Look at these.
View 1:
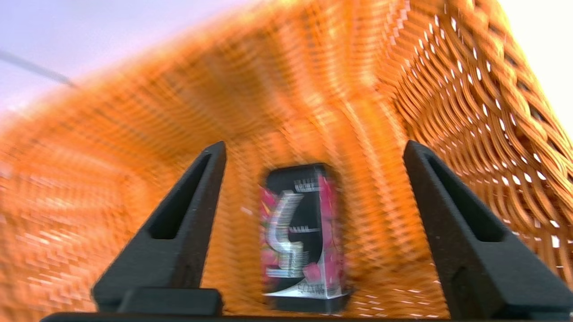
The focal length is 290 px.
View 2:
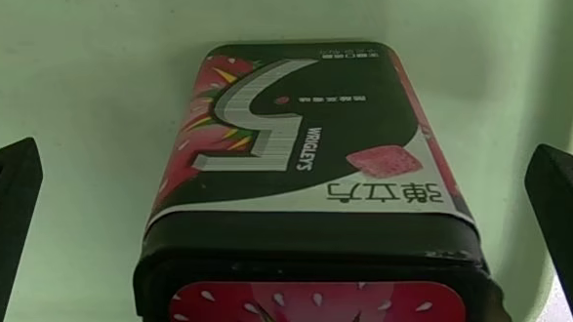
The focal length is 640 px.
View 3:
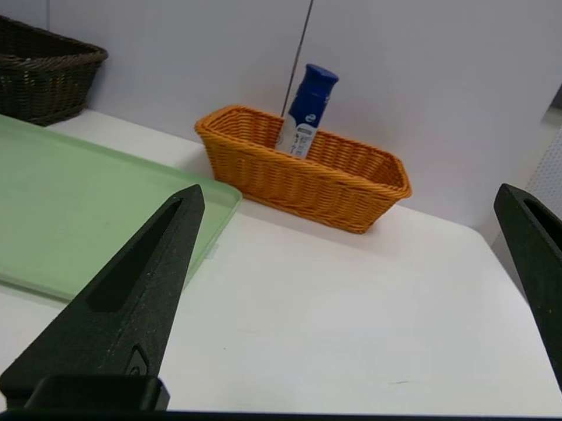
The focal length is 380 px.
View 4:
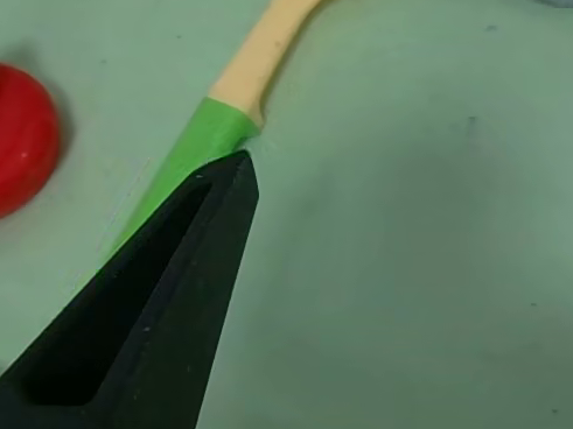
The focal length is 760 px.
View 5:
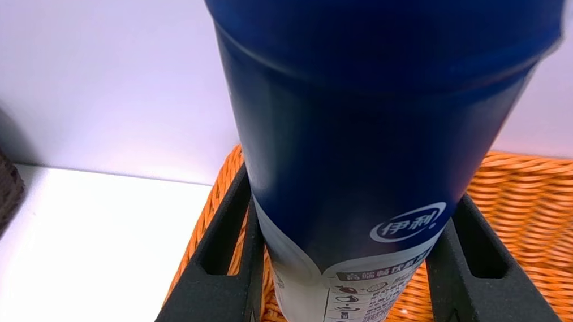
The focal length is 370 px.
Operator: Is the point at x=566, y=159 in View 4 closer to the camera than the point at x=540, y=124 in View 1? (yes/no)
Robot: no
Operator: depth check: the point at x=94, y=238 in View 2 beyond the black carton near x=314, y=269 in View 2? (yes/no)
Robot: yes
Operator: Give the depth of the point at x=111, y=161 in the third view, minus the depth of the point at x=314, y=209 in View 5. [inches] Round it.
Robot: 17
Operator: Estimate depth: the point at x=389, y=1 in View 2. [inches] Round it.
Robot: 6
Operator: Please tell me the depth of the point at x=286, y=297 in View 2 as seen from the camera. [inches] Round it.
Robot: 3
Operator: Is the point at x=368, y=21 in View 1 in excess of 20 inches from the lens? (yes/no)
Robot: no
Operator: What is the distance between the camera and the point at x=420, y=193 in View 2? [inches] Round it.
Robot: 3
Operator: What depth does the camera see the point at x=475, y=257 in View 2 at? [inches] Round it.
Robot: 3
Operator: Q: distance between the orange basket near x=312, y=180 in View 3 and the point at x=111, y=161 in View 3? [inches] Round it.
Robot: 10
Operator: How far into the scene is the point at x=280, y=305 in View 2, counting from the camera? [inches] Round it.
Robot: 3
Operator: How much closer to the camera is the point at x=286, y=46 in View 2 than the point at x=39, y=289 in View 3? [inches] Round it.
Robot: 6
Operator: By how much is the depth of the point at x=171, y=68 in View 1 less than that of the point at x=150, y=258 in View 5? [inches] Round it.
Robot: 7
